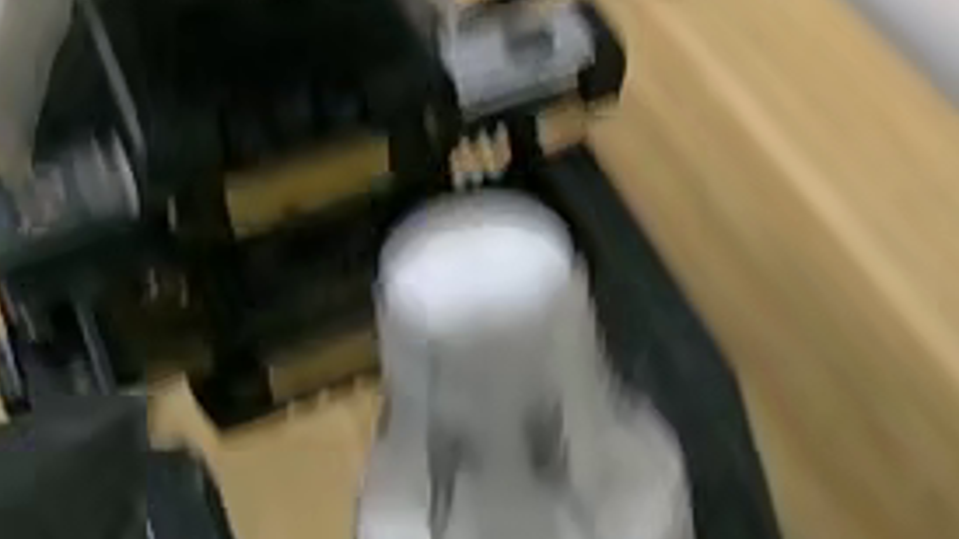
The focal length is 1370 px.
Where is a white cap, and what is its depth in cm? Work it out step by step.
Location: (526, 509)
Opposite edges: (362, 506), (681, 464)
Apparent size = √((681 - 362)² + (506 - 464)²) = 322 px
True size ≈ 2.2 cm
Depth = focal length · true size / apparent size = 1370 · 2.2 / 322 = 9.4 cm
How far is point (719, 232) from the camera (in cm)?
37.3
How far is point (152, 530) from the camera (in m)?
0.134
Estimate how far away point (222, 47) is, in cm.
14.7
